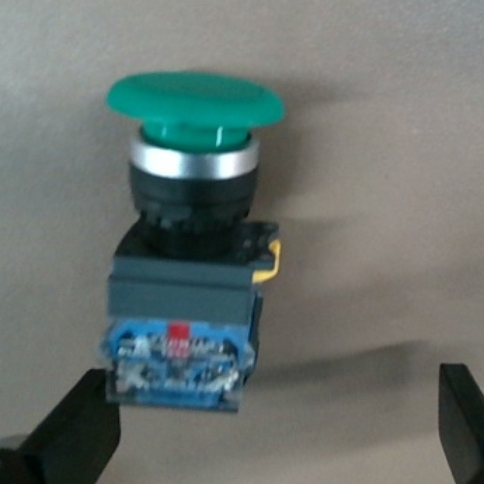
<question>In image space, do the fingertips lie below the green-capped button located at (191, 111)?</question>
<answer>Yes.</answer>
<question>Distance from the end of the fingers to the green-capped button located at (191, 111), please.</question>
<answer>The gap is 3.6 in.</answer>
